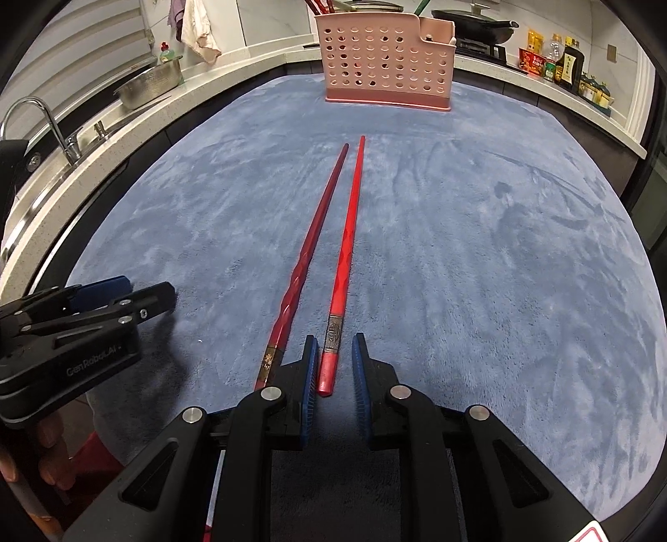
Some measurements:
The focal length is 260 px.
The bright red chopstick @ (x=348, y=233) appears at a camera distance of 6.3 in.
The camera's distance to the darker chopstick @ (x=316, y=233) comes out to 6.6 in.
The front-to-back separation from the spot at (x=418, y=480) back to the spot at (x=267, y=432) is 0.8 in.
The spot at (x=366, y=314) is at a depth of 5.3 in.
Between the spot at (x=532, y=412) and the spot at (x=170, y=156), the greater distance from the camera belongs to the spot at (x=170, y=156).
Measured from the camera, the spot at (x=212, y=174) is 9.3 in away.
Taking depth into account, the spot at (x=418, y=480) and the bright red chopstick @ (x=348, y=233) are 5.5 in apart.
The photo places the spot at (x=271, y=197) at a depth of 7.8 in.
